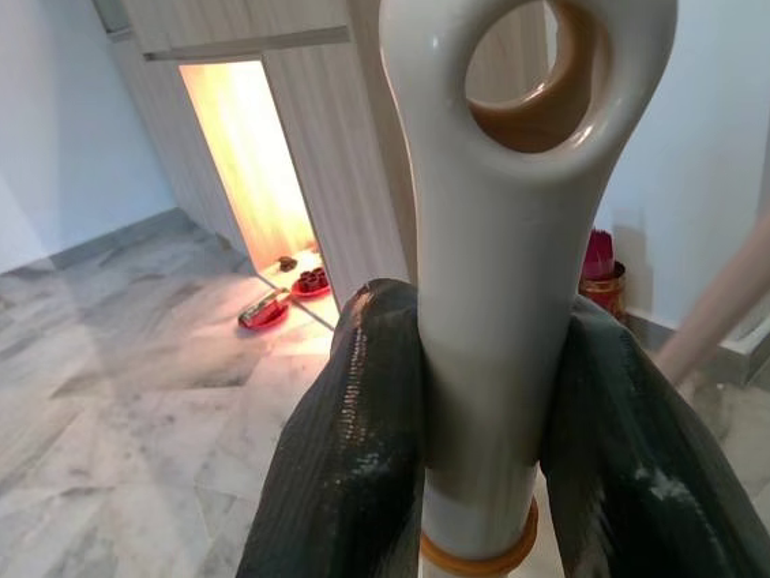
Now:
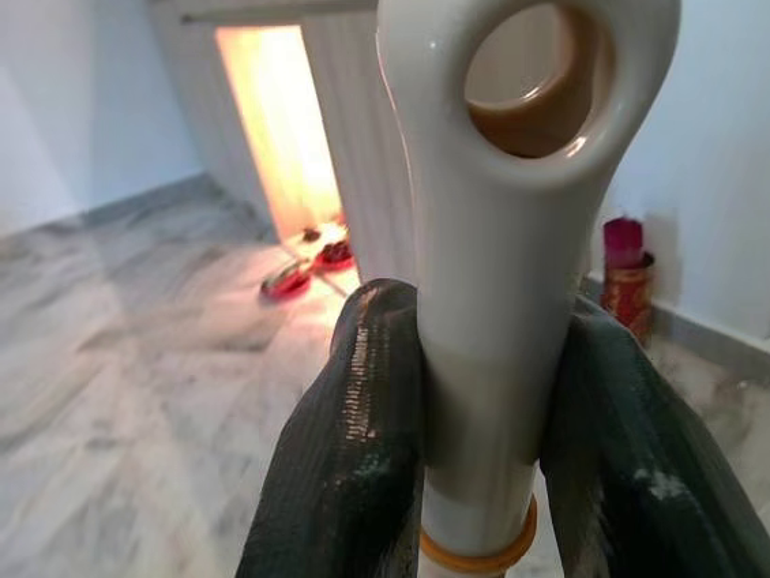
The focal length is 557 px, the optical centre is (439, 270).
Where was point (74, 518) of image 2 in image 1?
[52, 573]
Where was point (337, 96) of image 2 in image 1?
[303, 126]
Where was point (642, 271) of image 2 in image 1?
[614, 282]
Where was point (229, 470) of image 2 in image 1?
[213, 510]
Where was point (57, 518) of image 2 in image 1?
[34, 575]
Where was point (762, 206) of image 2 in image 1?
[723, 211]
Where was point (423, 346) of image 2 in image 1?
on the gripper
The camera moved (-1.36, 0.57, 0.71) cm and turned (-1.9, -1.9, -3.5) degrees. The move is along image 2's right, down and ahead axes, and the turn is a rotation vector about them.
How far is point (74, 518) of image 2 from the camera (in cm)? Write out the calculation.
Match in image 1: (52, 573)
Lens distortion: small
Corrected for the turn = (52, 573) rotated by (1.9, 1.9, 3.5) degrees = (68, 521)
Shift in x = 68 - 74 = -6 px, too small to triangulate
Depth ~ 98.1 cm
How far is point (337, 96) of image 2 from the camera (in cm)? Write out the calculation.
Match in image 1: (303, 126)
Lens distortion: small
Corrected for the turn = (303, 126) rotated by (1.9, 1.9, 3.5) degrees = (331, 100)
Shift in x = 331 - 337 = -6 px, too small to triangulate
Depth ~ 105.9 cm
